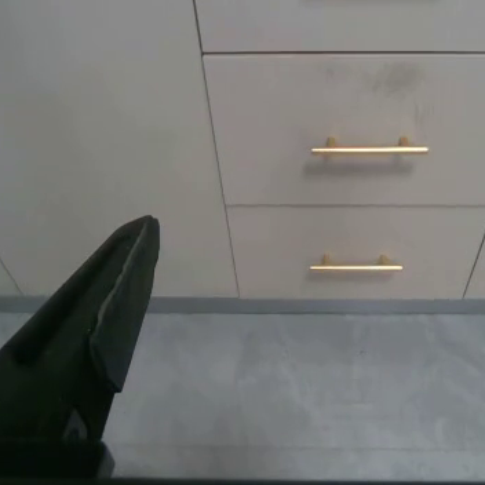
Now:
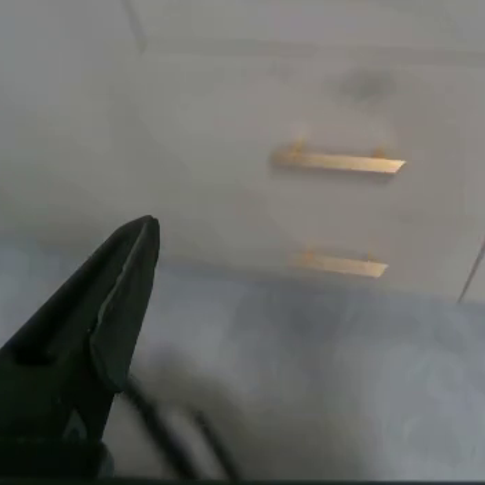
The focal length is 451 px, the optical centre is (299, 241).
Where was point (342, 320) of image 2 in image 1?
[360, 330]
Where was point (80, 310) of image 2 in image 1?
on the gripper
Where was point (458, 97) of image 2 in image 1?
[472, 82]
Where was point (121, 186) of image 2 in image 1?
[147, 208]
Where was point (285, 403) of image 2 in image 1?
[322, 415]
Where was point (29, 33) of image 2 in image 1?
[100, 43]
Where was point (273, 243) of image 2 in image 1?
[292, 257]
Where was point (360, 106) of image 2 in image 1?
[393, 97]
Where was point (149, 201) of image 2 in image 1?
[172, 223]
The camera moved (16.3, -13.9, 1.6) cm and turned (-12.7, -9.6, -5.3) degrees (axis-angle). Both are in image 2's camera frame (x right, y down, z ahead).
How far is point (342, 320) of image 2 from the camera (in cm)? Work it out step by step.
Match in image 1: (360, 330)
Lens distortion: small
With the camera's turn undone = (360, 330) rotated by (12.7, 9.6, 5.3) degrees = (433, 239)
Parallax in x = 433 - 342 = 91 px
Pixels from centre = 433 - 299 = 134 px
Depth = (focal length × move right - pixels from centre × move ahead) / parallax = (451 × 16.3 - 134 × 1.6) / 91 = (7351.3 - 214.4) / 91 = 7136.9 / 91 = 78.4 cm
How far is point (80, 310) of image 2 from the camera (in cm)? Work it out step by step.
Match in image 1: it moves with the camera, so can't triangulate
Estimated depth ≈ 9.0 cm
